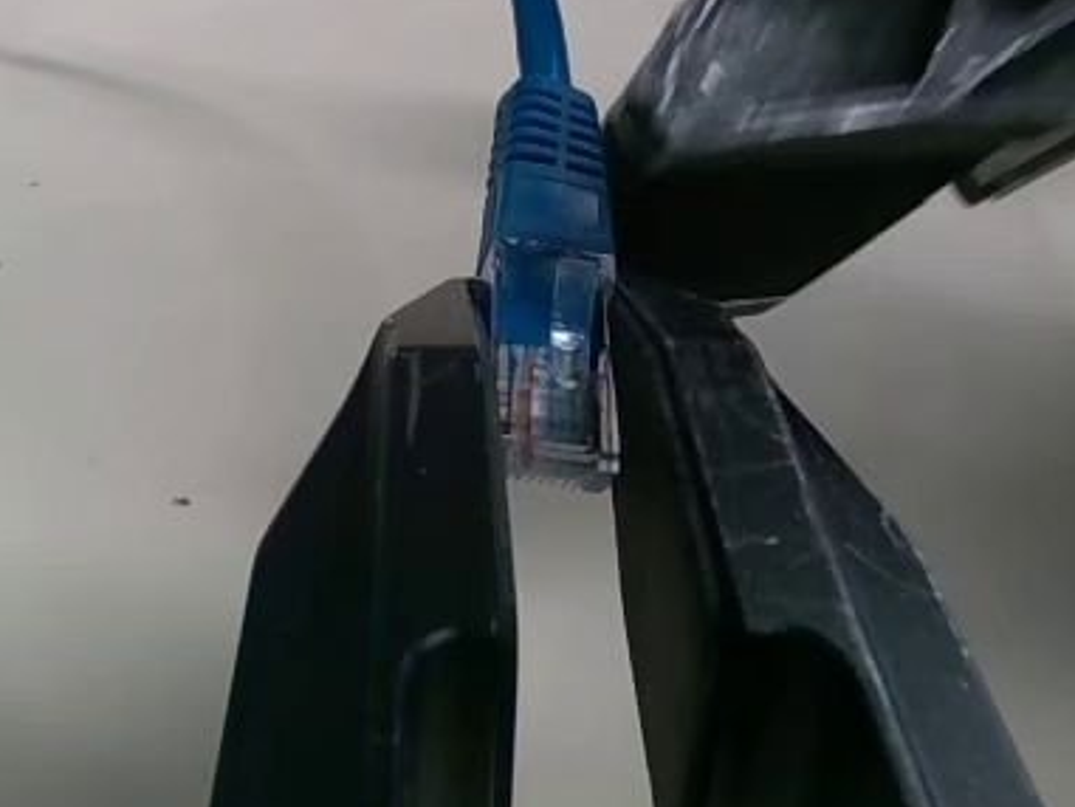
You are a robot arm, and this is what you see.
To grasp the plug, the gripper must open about 1.0 centimeters.
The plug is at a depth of 9.7 centimeters.
